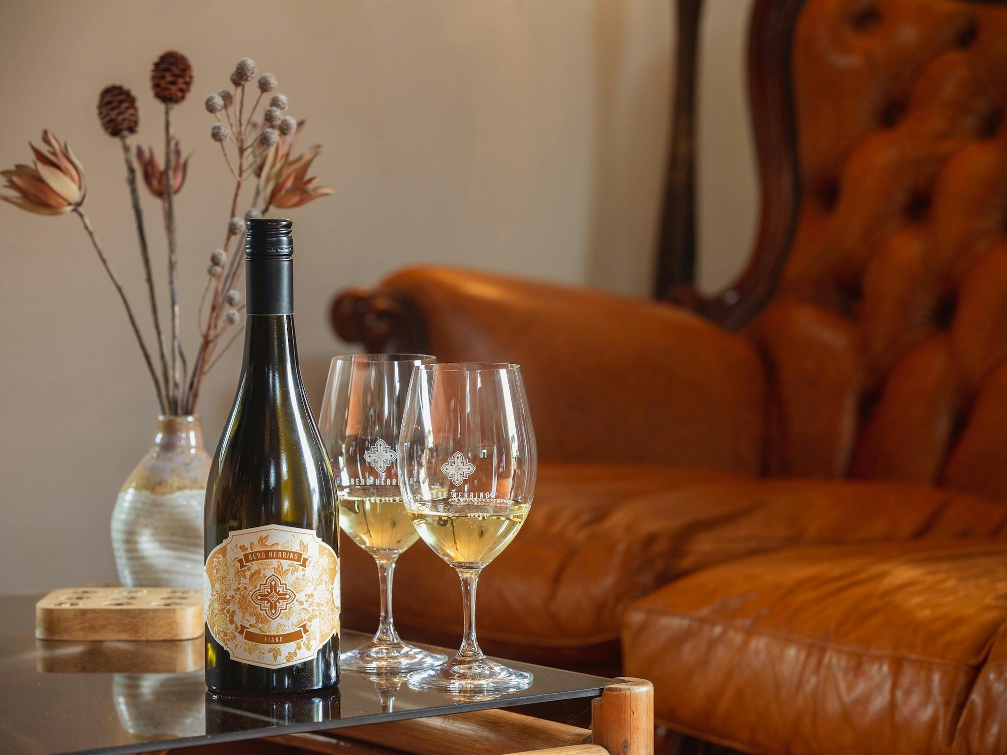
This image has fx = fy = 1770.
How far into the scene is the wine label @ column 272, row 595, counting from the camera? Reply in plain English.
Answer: Around 1.09 m.
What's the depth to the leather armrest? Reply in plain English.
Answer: Maybe 2.13 m.
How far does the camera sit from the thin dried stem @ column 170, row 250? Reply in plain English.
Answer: Roughly 1.43 m.
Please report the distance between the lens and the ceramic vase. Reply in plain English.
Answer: About 1.39 m from the camera.
